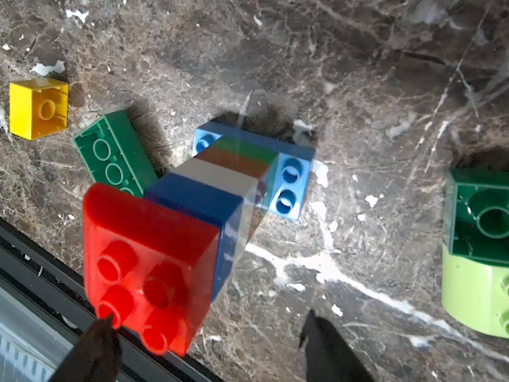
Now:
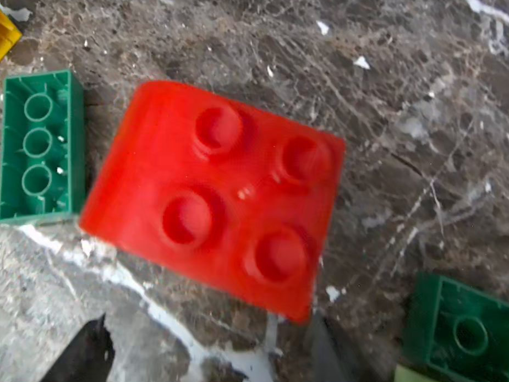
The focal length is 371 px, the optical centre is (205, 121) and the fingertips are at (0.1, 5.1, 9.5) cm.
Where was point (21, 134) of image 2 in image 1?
[102, 172]
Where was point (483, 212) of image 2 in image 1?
out of view
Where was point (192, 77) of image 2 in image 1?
[195, 60]
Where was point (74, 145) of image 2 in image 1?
[135, 166]
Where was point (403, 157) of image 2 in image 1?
[419, 52]
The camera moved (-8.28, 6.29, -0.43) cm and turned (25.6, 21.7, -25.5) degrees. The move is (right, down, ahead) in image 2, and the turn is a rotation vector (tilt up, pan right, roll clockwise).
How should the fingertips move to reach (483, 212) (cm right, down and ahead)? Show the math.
In image 1: out of view, so can't triangulate
Estimated depth ≈ 17.9 cm
Right of the camera ≈ 13.5 cm
Down from the camera ≈ 4.1 cm
Offset = (right, down, depth) - fingertips = (13.5, 4.1, 17.9) - (0.1, 5.1, 9.5) = (13.4, -1.0, 8.4) cm
Is that point where the fingertips would close? no
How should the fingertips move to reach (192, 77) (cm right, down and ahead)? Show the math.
In image 1: (195, 60)
Lens distortion: small
With the camera's turn undone = (195, 60) rotated by (-25.6, -21.7, 25.5) degrees = (38, 195)
Parallax in x = 38 - 192 = -154 px
Pixels from centre = 38 - 205 = -167 px
Depth = (focal length * move right - pixels from centre * move ahead) / parallax = (371 * (-8.28) - (-167) * (-0.43)) / (-154) = (-3071.88 - 71.81) / (-154) = -3143.69 / (-154) = 20.4 cm
Right of the camera ≈ -0.7 cm
Down from the camera ≈ -2.2 cm
Offset = (right, down, depth) - fingertips = (-0.7, -2.2, 20.4) - (0.1, 5.1, 9.5) = (-0.8, -7.3, 10.9) cm
Is that point where the fingertips would close? no
